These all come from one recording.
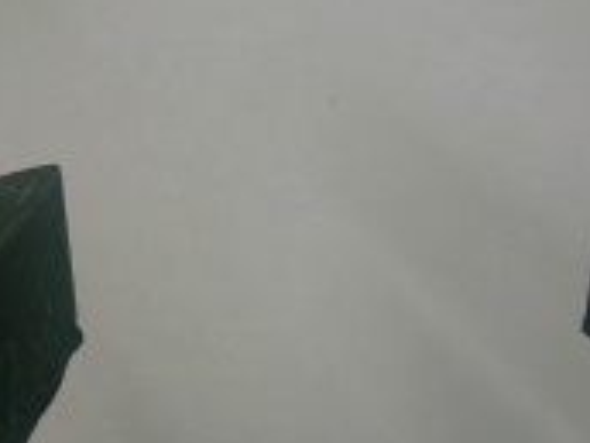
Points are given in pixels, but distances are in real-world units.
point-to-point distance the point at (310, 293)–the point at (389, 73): 7 centimetres
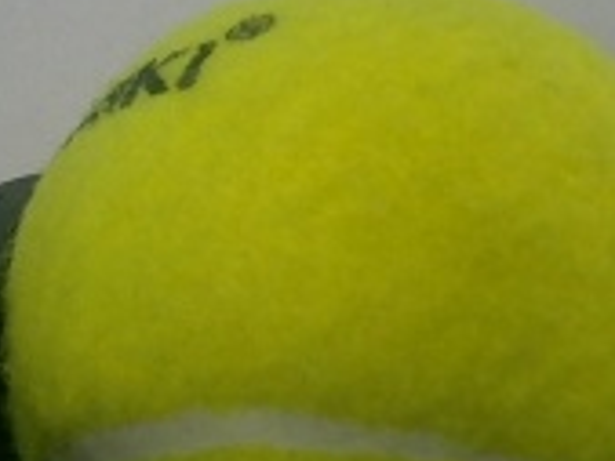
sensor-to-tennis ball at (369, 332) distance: 6 centimetres
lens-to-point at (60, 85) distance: 18 centimetres
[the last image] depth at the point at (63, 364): 6 centimetres
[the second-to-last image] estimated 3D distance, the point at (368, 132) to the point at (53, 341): 13 centimetres
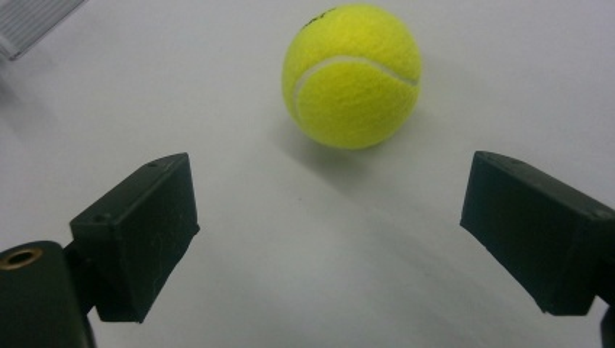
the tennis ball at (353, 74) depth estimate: 12 centimetres
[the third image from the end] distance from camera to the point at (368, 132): 21 centimetres
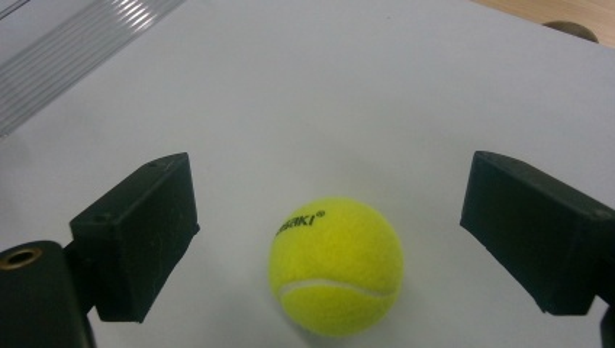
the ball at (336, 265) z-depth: 13 centimetres
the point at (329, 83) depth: 25 centimetres
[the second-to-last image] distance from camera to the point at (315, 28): 13 centimetres
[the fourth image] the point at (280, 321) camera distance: 18 centimetres
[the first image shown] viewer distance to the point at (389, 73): 21 centimetres
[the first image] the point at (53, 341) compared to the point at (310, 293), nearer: The point at (53, 341)
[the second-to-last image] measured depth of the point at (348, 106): 13 centimetres
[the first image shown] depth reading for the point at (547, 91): 20 centimetres
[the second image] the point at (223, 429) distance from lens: 6 centimetres
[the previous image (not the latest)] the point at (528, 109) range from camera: 16 centimetres
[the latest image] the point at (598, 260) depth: 6 centimetres
